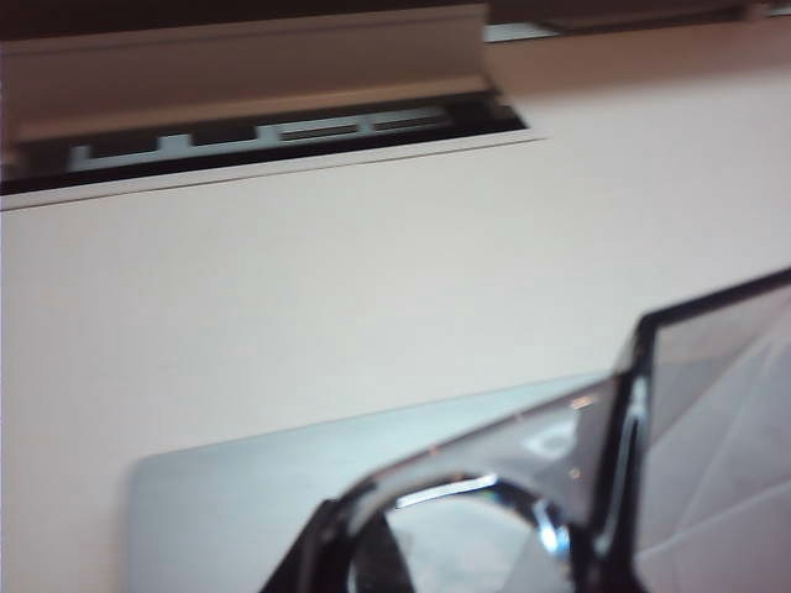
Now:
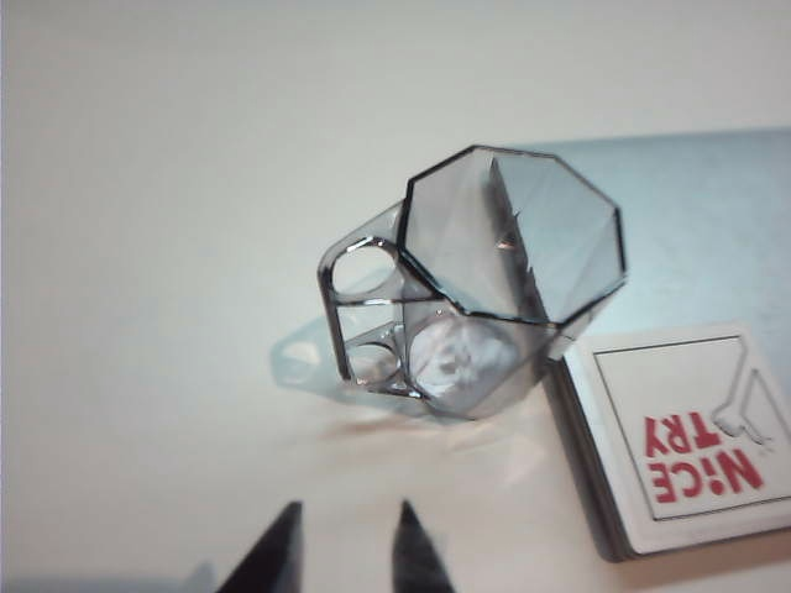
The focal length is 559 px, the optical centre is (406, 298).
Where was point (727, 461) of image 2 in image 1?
out of view
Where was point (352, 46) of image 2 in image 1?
[18, 286]
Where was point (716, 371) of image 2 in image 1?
out of view
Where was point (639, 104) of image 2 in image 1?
[393, 337]
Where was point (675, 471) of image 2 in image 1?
out of view
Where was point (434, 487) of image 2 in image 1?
out of view
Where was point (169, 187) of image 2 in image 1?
out of view
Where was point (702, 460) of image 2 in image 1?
out of view
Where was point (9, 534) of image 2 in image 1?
out of view
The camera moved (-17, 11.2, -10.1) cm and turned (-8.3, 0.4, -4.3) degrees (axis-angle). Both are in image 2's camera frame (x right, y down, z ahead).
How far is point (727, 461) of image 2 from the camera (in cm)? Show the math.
Match in image 1: out of view, so can't triangulate
Depth by eye: about 24.2 cm
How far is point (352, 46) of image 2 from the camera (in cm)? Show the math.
Match in image 1: (18, 286)
Lens distortion: small
Without the rotation = (18, 286) rotated by (8.3, -0.4, 4.3) degrees = (10, 174)
Disparity in x = 10 - 352 = -342 px
Pixels from centre = 10 - 406 = -396 px
Depth = (focal length * move right - pixels from centre * move ahead) / disparity = (559 * (-17) - (-396) * (-10.1)) / (-342) = (-9503 - 3999.6) / (-342) = -13502.6 / (-342) = 39.5 cm
